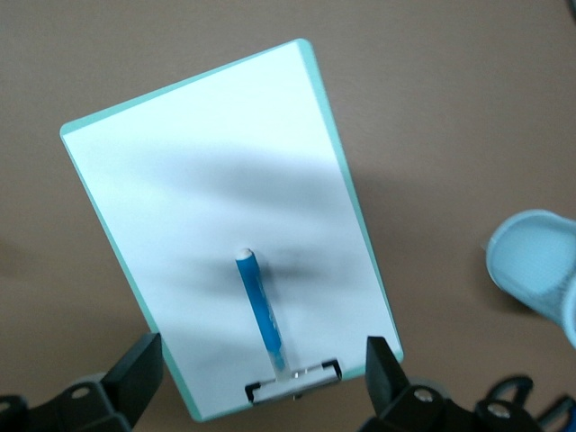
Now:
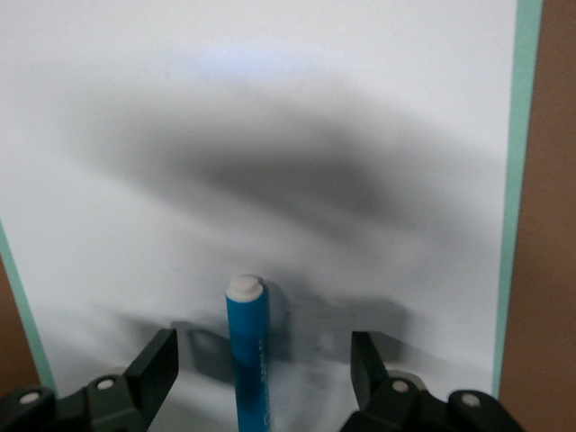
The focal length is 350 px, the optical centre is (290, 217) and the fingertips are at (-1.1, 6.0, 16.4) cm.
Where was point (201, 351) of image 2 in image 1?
[226, 280]
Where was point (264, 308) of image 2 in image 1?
[254, 260]
